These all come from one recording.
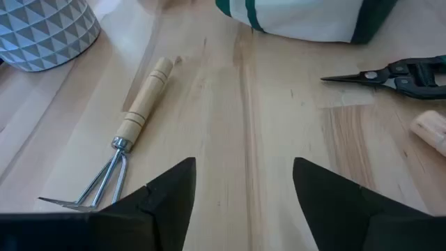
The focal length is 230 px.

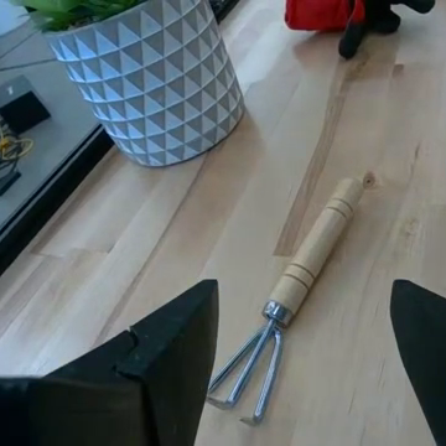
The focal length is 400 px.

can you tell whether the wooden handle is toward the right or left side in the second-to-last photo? left
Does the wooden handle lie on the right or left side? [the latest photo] right
